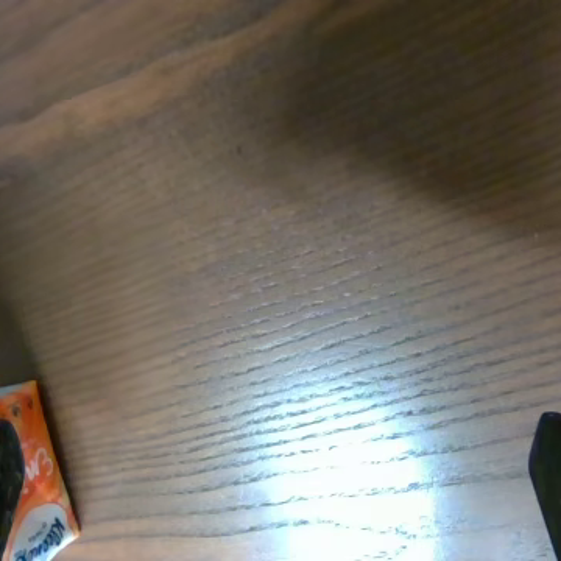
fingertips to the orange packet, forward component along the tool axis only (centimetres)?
7.4 centimeters
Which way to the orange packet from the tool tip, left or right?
left
